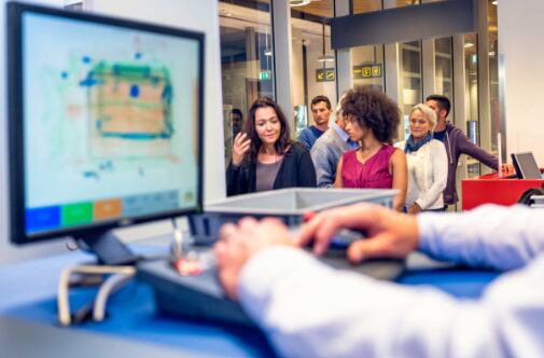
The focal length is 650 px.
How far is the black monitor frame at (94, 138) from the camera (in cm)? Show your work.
Edge pixels: (74, 10), (74, 237)
Real size ≈ 32.6 cm
Size in pixels = 237 - 10 = 227 px
Depth = focal length * real size / size in pixels = 650 * 32.6 / 227 = 93.3 cm
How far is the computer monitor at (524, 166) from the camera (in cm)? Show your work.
Edge pixels: (511, 154), (541, 178)
Real size ≈ 30.8 cm
Size in pixels = sqrt((541 - 511)^2 + (178 - 154)^2) = 38 px
Depth = focal length * real size / size in pixels = 650 * 30.8 / 38 = 526.8 cm
